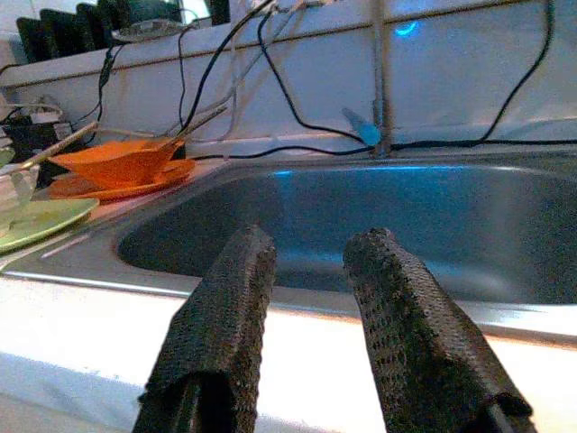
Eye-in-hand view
<question>depth of point <481, 296>
Tell me briefly.</question>
<answer>Point <481, 296> has a depth from the camera of 46cm.</answer>
<question>Say how far point <285, 98> is from point <231, 388>. Tell me briefly.</question>
<answer>distance from point <285, 98> to point <231, 388> is roughly 58cm</answer>
<question>how far away is point <158, 301> from point <481, 296>
Tell me briefly.</question>
<answer>In the real scene, point <481, 296> and point <158, 301> are separated by 41cm, point to point.</answer>
<question>What depth would a depth sensor at the camera report for point <331, 344>? Tell me briefly.</question>
<answer>Point <331, 344> lies at roughly 16cm from the camera.</answer>
<question>Find which of point <231, 388> and point <285, 98> lies farther from the camera. Tell me briefly.</question>
<answer>Comparing point <231, 388> with point <285, 98>, the object at greater depth is point <285, 98>.</answer>
